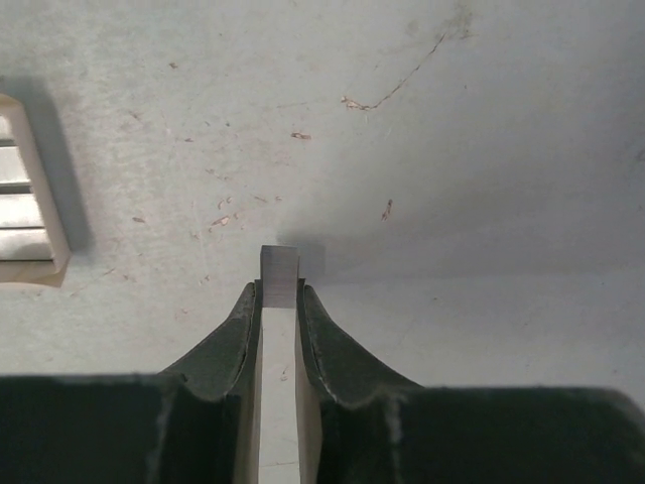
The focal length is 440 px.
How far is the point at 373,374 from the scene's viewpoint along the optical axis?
0.076m

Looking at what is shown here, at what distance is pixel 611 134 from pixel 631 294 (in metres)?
0.062

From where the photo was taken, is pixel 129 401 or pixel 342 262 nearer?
pixel 129 401

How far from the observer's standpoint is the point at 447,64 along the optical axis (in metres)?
0.125

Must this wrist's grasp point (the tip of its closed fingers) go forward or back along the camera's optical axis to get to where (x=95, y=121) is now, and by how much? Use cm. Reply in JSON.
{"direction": "back", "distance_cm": 1.9}

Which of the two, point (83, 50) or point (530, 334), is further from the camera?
point (530, 334)

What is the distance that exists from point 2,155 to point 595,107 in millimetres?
180

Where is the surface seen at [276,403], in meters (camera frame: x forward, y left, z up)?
(0.188, 0.020, -0.070)

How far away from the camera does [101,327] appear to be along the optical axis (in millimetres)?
167

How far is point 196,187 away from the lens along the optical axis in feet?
0.460

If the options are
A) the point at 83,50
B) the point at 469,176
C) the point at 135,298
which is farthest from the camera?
the point at 135,298

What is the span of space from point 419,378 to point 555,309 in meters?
0.057

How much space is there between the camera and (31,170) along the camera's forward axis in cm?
12.9

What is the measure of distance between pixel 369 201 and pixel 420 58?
0.146ft

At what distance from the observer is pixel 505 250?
0.153 metres

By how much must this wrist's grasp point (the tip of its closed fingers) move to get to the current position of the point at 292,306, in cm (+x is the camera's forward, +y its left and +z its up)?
(0.1, -0.4, -0.5)

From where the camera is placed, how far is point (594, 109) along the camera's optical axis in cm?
13.2

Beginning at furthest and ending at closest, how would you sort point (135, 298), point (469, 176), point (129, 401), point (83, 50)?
point (135, 298) → point (469, 176) → point (83, 50) → point (129, 401)

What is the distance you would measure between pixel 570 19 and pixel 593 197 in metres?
0.055

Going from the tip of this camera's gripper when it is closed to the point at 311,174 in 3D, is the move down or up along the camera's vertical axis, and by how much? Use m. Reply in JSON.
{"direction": "up", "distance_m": 0.038}

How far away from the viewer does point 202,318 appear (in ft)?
0.543

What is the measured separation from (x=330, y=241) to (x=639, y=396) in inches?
5.71

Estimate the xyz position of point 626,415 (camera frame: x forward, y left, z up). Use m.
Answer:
(0.034, -0.023, -0.013)

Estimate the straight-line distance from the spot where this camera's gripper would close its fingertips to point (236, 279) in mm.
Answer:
19

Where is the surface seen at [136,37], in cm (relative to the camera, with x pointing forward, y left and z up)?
(11.9, 5.3, 5.8)

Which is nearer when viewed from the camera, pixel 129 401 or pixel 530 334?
pixel 129 401

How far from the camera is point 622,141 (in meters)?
0.136
